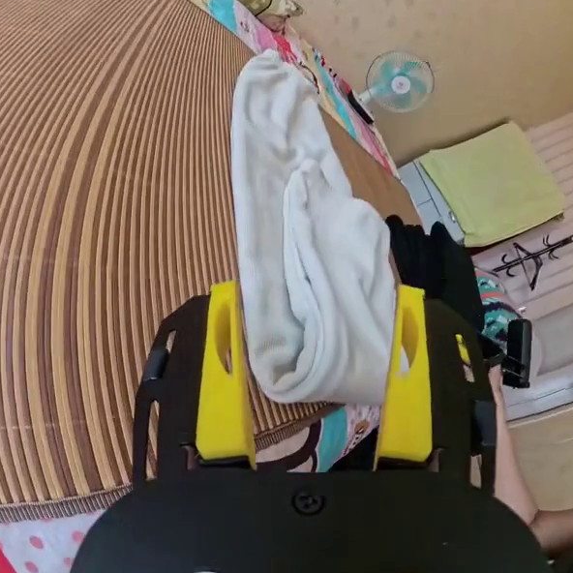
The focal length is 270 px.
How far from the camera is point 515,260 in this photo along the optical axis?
185.8 cm

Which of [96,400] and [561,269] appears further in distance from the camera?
[561,269]

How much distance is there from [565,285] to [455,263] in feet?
7.084

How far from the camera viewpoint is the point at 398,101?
1.240 m

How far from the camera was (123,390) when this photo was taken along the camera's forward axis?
0.181 meters

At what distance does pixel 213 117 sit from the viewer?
1.206 feet

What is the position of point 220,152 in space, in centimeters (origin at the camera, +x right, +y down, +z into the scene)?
(-9.6, -18.5, 35.3)

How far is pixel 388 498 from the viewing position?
44 mm

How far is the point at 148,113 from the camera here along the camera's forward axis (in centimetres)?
27.7

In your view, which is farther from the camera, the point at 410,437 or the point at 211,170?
the point at 211,170

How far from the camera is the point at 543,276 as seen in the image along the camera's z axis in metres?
1.749

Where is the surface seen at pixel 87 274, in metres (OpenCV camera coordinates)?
(-0.159, -0.009, 0.188)

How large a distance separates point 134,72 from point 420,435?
45.8cm

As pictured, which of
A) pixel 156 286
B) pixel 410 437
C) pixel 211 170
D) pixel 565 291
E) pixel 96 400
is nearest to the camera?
pixel 410 437

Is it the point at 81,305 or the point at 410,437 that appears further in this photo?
the point at 81,305

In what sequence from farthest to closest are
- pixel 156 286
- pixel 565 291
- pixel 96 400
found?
1. pixel 565 291
2. pixel 156 286
3. pixel 96 400

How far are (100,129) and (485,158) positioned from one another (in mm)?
2658

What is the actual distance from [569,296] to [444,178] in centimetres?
161.9

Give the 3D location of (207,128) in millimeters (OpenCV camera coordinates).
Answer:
(-119, -224, 350)

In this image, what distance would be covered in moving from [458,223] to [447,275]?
1550mm

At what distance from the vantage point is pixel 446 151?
198.9cm

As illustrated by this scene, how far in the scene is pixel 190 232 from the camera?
27.5 centimetres

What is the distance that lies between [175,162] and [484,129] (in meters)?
2.831
